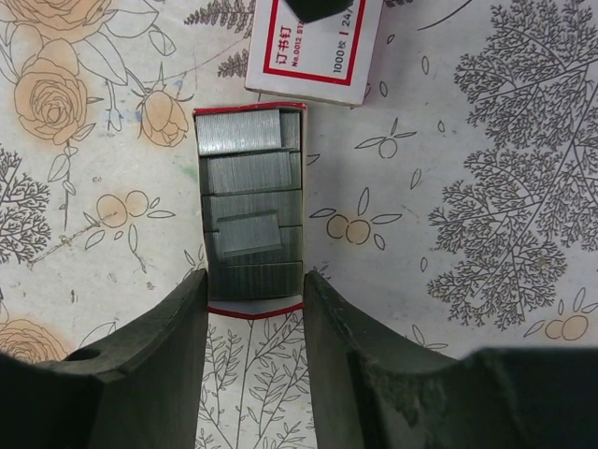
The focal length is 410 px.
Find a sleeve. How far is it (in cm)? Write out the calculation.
Location: (313, 48)
Edges: (253, 38), (372, 53)
Apparent size = √((372 − 253)² + (53 − 38)²) = 120 px
Physical size ≈ 3.7 cm
Depth = focal length × physical size / apparent size = 410 × 3.7 / 120 = 12.6 cm
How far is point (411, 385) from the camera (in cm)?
4.4
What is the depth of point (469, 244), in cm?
15.0
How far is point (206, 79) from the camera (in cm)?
13.8
